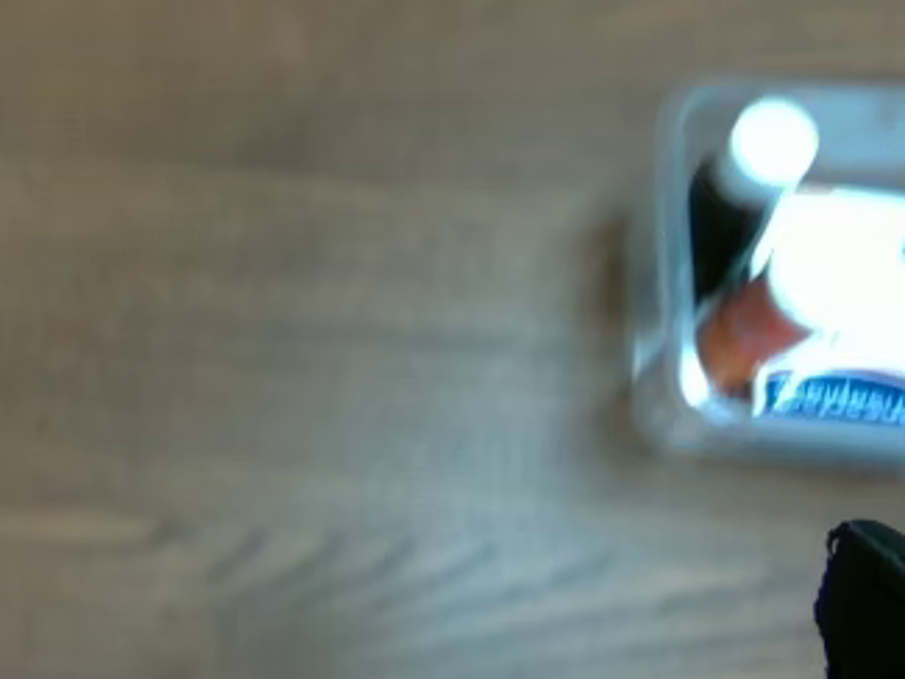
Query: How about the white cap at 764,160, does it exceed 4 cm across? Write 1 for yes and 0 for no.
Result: 0
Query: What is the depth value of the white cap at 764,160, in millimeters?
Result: 311 mm.
